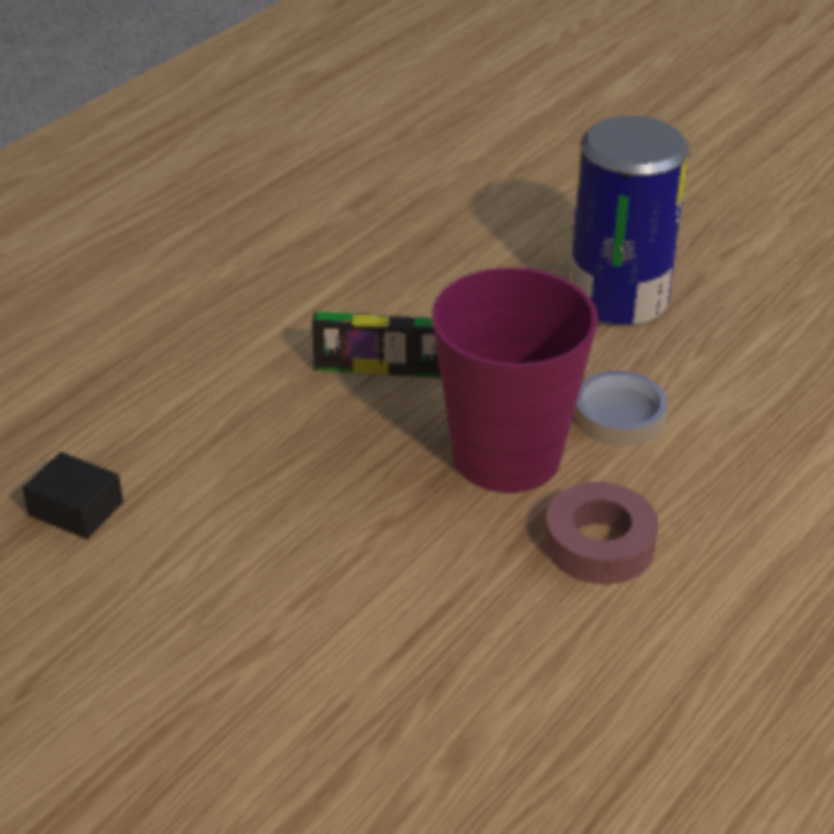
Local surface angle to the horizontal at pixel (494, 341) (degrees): 82
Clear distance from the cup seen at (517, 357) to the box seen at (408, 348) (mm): 39
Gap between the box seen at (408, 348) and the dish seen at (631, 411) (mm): 76
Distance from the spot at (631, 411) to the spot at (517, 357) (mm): 83
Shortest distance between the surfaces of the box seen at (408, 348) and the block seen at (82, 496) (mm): 157
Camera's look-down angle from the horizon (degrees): 41
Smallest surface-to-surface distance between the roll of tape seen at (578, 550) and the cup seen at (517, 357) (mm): 22
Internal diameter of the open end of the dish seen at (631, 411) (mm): 46
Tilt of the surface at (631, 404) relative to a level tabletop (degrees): 1
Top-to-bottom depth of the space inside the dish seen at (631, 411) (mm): 10
